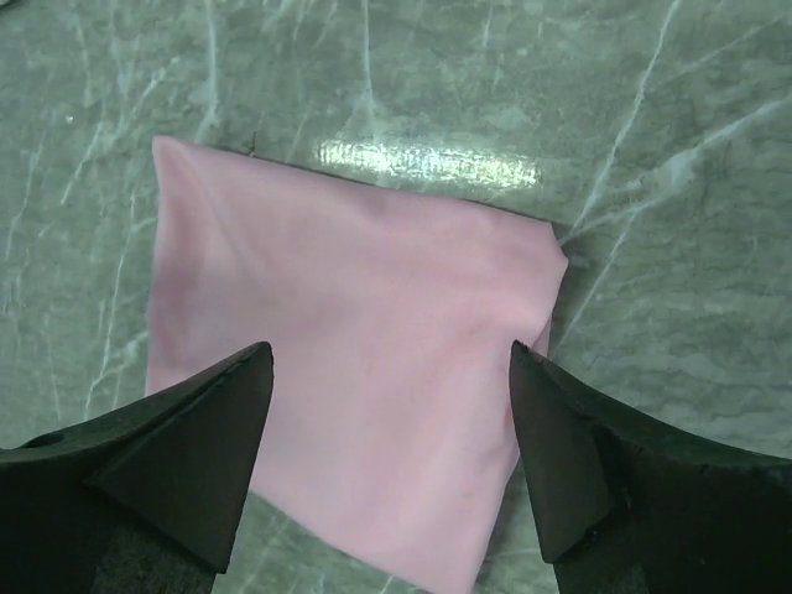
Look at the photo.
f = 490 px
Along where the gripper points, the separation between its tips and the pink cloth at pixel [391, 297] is 7 centimeters.
